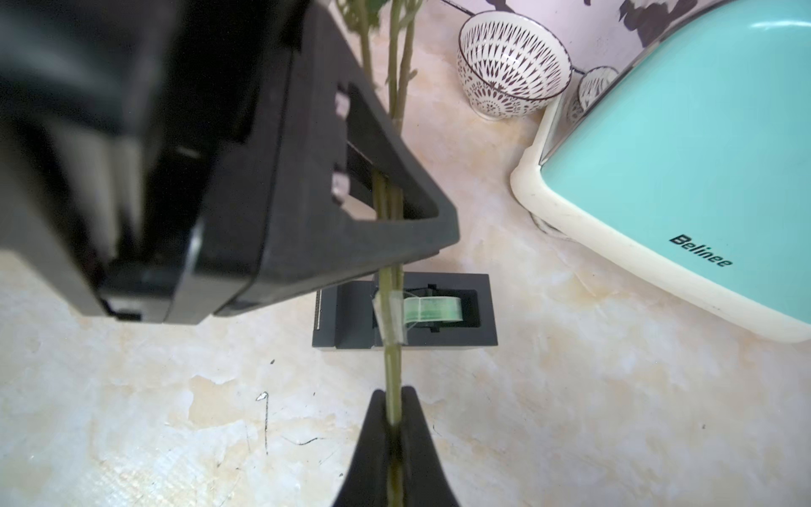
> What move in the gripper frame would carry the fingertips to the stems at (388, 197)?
Left: 0.003 m; up: 0.056 m; forward: 0.035 m.
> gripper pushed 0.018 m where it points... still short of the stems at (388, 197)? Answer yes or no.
Yes.
